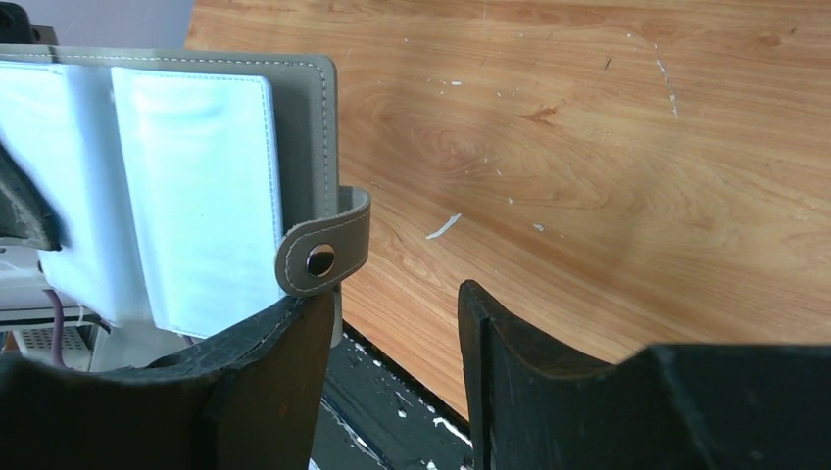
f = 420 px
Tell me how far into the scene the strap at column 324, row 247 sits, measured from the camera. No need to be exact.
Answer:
12 cm
